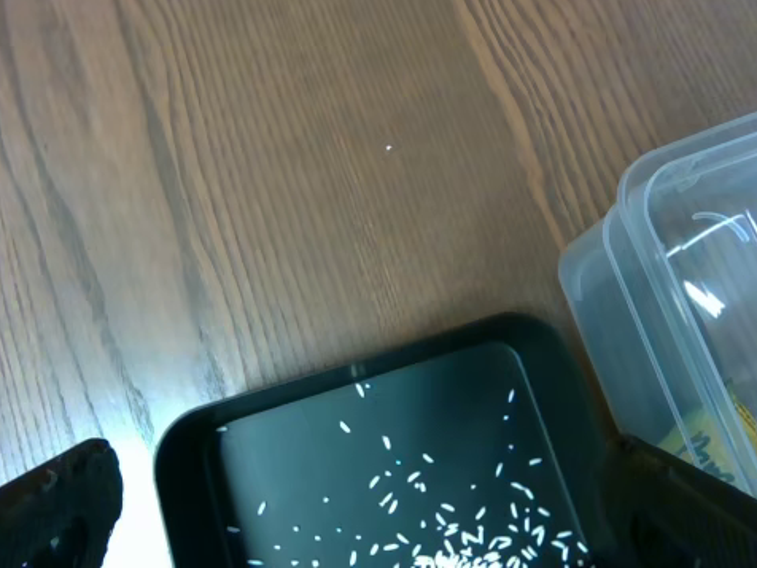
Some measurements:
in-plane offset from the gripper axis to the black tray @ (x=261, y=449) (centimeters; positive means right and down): -4.6, 11.5
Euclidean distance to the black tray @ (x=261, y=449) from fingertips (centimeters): 17.5
